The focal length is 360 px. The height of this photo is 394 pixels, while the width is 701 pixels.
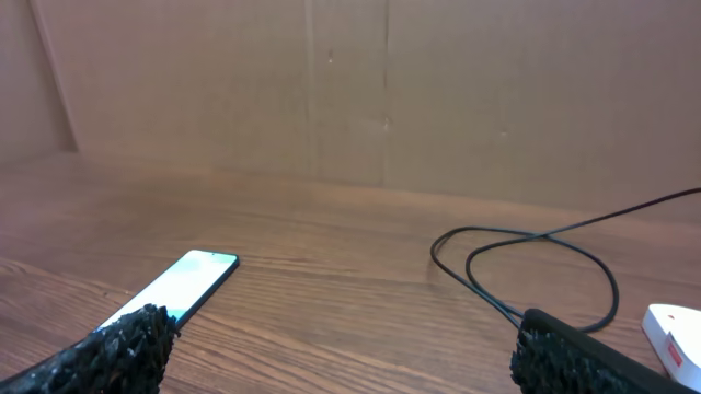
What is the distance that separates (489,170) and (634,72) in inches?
8.84

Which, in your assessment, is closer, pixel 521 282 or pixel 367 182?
pixel 521 282

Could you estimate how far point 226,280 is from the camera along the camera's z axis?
41.6 centimetres

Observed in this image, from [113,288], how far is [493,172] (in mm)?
558

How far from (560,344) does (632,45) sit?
552 millimetres

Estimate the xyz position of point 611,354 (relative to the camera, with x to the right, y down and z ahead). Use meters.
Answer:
(0.051, 0.031, 0.068)

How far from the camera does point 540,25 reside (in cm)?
48.8

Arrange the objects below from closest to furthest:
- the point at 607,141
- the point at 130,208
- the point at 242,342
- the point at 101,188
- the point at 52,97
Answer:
1. the point at 242,342
2. the point at 607,141
3. the point at 130,208
4. the point at 101,188
5. the point at 52,97

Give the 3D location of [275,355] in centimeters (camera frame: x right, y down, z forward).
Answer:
(-6.4, 14.3, 31.6)

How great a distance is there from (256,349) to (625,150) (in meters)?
0.554

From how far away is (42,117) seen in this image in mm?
906

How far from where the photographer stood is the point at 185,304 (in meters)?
0.368

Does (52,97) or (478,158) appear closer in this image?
(478,158)

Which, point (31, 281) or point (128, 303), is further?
point (31, 281)

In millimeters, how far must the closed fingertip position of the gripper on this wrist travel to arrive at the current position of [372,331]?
263

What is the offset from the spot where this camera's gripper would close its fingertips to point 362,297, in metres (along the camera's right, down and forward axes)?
(0.016, 0.075, 0.289)

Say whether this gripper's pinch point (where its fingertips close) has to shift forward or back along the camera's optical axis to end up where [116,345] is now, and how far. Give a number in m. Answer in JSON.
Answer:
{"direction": "back", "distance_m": 0.022}

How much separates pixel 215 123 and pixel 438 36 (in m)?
0.471

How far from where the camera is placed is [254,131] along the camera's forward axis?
2.343 feet

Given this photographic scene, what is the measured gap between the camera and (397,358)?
1.015ft

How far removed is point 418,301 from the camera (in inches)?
14.72

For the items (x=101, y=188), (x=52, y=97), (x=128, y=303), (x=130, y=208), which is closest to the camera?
(x=128, y=303)

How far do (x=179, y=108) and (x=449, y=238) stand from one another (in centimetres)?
62.2

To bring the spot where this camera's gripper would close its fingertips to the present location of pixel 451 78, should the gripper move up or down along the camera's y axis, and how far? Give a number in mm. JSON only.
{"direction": "up", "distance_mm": 217}

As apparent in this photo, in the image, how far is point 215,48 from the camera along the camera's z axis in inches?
26.74

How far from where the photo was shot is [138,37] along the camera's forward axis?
2.404ft

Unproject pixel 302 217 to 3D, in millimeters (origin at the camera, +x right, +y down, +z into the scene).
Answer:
(-69, 34, 555)
